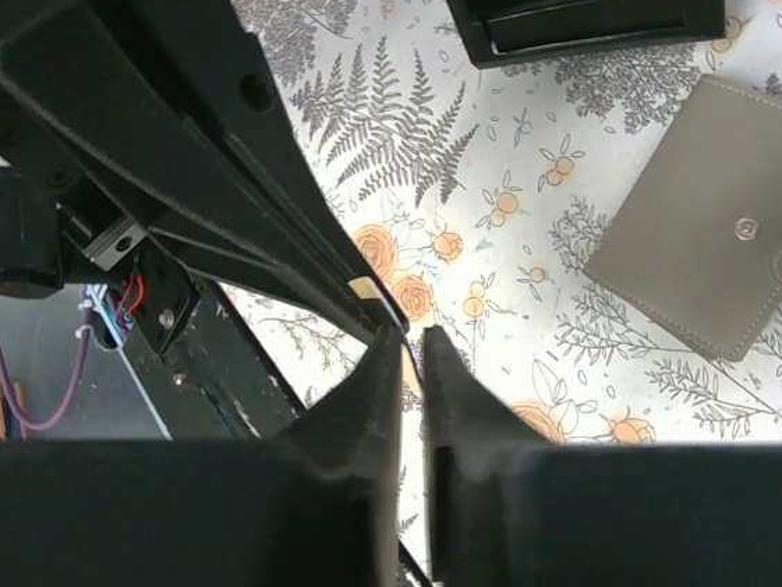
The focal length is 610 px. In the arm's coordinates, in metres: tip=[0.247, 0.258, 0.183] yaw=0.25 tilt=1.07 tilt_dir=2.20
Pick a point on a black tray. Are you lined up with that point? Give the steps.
Black tray: pixel (561, 9)
Going straight down, the gripper lands at: (625, 318)
Gap right in the picture ≈ -0.010 m
Gap up in the picture ≈ 0.140 m
Picture right, in the arm's axes = (cos(yaw), sin(yaw)) = (cos(0.25), sin(0.25)) = (0.969, 0.247)
Picture up, in the arm's axes = (-sin(yaw), cos(yaw)) = (-0.247, 0.969)
Move = gap right × picture right + gap up × picture up = -0.010 × (0.969, 0.247) + 0.140 × (-0.247, 0.969) = (-0.044, 0.133) m
New position = tip + move = (0.247, 0.258) + (-0.044, 0.133) = (0.203, 0.391) m
Distance to move = √((-0.044)² + 0.133²) = 0.140 m
Lined up (within 0.02 m)? 0.140 ≥ 0.02, so no
